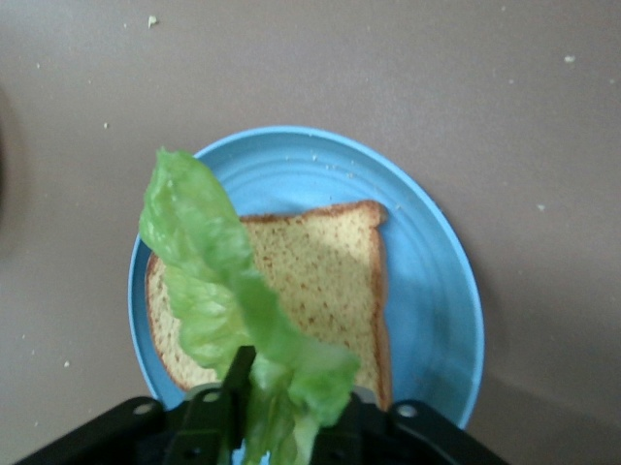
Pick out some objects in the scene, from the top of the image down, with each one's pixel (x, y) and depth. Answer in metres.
- bread slice: [326, 265]; 0.179 m
- blue plate: [434, 314]; 0.176 m

